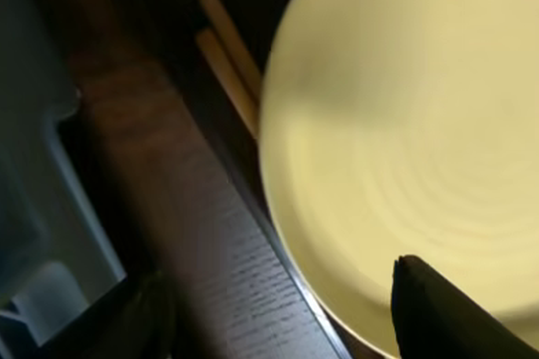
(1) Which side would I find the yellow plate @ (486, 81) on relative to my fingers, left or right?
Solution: Right
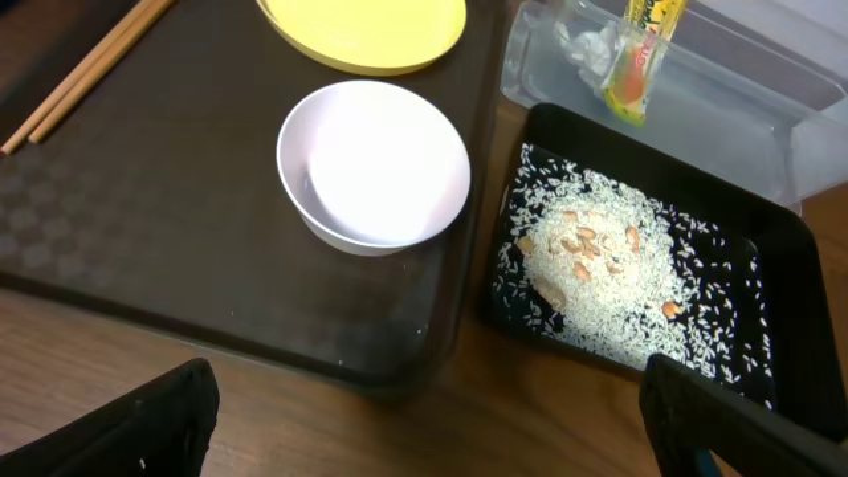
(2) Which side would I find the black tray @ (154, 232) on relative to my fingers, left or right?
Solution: Left
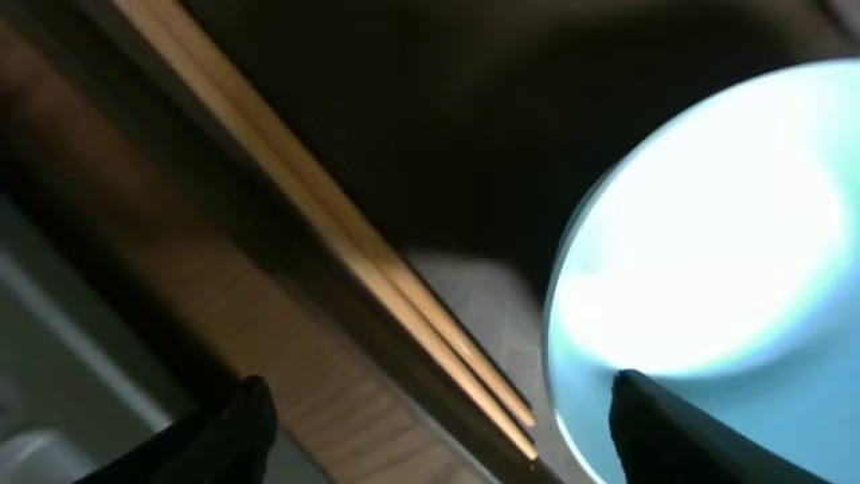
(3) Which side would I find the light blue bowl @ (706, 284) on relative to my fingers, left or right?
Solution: Right
